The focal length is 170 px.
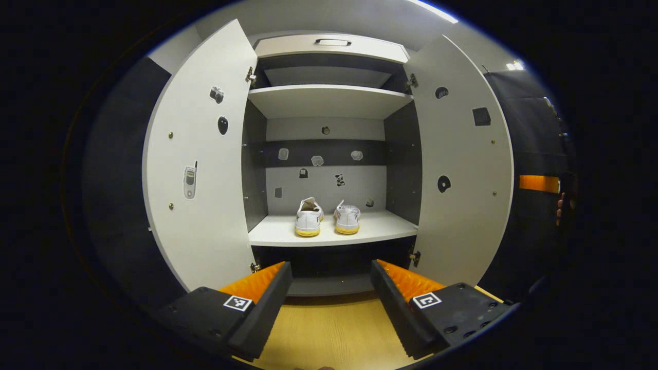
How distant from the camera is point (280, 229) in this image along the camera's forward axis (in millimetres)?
457

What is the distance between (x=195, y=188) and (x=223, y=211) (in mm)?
95

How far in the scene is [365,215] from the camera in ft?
1.904

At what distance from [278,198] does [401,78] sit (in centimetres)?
69.0

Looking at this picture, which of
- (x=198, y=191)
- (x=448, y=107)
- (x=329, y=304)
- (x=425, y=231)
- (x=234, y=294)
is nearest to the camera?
(x=234, y=294)

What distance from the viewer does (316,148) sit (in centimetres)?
63.2

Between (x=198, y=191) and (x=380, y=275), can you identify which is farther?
(x=198, y=191)

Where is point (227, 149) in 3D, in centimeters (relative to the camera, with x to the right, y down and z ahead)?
(-20.3, -8.3, 28.1)

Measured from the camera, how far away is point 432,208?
33.7 cm

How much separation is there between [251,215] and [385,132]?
2.009 feet

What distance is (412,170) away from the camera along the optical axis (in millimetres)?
454

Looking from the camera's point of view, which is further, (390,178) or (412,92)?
(390,178)

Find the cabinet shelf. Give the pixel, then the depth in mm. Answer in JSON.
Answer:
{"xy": [391, 226], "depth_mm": 442}

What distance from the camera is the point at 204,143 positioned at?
0.201 metres

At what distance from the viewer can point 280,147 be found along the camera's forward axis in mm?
624

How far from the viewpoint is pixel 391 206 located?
0.598 metres

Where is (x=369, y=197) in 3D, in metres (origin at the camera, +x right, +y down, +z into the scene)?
(0.171, 0.052, 0.651)

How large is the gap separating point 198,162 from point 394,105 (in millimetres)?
563
